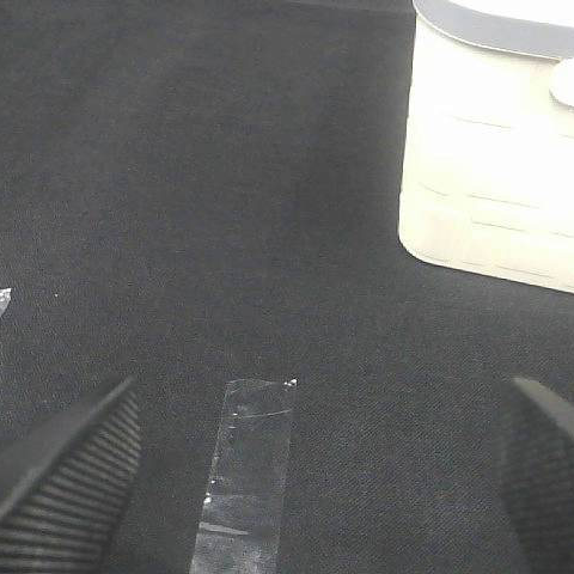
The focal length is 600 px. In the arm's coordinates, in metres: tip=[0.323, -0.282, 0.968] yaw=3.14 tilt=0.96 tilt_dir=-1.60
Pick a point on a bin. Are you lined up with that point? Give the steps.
Bin: pixel (547, 179)
Spot straight below the gripper: below the picture
Error right in the picture ≈ 0.147 m
Error up in the picture ≈ 0.200 m
Picture right, in the arm's axes = (cos(yaw), sin(yaw)) = (cos(3.14), sin(3.14)) = (-1.000, 0.002)
Picture up, in the arm's axes = (-sin(yaw), cos(yaw)) = (-0.002, -1.000)
Move = error right × picture right + error up × picture up = 0.147 × (-1.000, 0.002) + 0.200 × (-0.002, -1.000) = (-0.147, -0.200) m
New position = tip + move = (0.323, -0.282) + (-0.147, -0.200) = (0.176, -0.482) m
Distance to move = √((-0.147)² + (-0.200)²) = 0.248 m
Lined up (within 0.02 m)? 0.248 ≥ 0.02, so no
